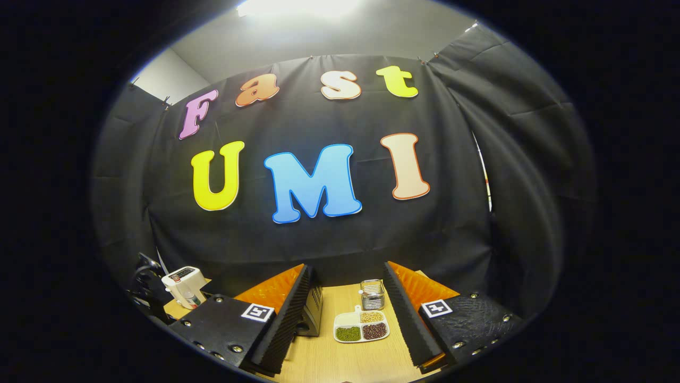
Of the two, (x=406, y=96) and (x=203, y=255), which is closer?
(x=203, y=255)

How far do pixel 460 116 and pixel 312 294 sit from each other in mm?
1093

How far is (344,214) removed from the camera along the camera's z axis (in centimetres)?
65.3

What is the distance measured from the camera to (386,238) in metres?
0.663

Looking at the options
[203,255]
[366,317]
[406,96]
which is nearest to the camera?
[366,317]

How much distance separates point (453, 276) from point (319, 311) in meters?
0.684

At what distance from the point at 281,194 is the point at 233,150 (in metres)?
0.319

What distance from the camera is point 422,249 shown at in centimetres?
66.8

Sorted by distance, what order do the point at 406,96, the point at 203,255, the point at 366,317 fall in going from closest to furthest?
1. the point at 366,317
2. the point at 203,255
3. the point at 406,96

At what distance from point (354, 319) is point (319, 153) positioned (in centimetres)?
68.9

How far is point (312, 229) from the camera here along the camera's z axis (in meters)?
0.646

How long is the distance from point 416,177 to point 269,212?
628mm

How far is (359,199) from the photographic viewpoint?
0.661 metres

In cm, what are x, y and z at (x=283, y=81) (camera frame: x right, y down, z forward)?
(-29.8, -66.0, 65.1)

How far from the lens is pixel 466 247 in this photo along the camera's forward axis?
2.117ft

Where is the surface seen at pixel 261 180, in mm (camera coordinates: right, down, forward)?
(-321, -69, 630)

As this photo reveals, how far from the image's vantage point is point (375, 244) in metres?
0.660

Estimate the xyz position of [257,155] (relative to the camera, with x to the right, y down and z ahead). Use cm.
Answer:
(-34.6, -18.6, 62.8)

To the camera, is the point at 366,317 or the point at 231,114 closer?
the point at 366,317

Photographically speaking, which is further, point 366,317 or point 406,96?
point 406,96

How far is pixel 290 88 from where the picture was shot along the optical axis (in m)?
0.652

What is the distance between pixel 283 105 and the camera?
25.35 inches

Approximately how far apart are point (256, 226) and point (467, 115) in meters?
1.180
